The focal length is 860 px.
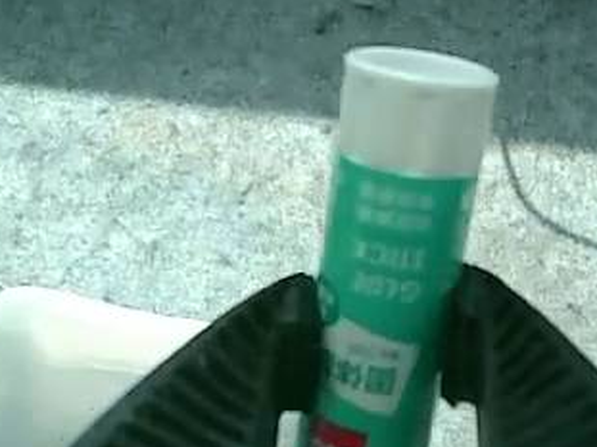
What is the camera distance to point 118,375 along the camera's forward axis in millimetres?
337

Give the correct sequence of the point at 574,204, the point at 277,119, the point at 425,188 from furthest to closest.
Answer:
the point at 277,119
the point at 574,204
the point at 425,188

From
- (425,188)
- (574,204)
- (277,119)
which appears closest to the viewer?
(425,188)

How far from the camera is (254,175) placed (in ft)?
1.146

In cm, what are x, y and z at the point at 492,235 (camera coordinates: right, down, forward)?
(7.3, 0.5, 32.1)

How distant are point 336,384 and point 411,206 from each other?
28 mm

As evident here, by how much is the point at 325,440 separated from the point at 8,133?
0.943ft

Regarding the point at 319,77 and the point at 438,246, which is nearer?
the point at 438,246

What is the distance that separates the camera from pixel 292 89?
35.7cm

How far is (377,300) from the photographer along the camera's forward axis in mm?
120

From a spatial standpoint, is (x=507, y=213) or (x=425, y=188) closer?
(x=425, y=188)

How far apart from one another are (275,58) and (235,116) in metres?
0.030

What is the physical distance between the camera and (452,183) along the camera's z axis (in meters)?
0.115

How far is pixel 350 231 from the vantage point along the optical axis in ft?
0.391

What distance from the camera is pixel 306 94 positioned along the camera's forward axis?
1.163 ft

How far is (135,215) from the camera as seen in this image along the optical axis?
0.355 metres

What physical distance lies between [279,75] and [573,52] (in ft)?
0.399

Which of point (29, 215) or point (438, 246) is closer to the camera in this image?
point (438, 246)

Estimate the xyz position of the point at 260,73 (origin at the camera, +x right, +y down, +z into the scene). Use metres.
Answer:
(-0.016, -0.062, 0.362)

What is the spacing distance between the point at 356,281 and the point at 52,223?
26.2 centimetres

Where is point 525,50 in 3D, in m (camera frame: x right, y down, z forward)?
(0.092, -0.070, 0.340)

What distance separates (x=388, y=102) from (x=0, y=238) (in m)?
0.284

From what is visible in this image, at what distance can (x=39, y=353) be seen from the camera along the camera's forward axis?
346mm
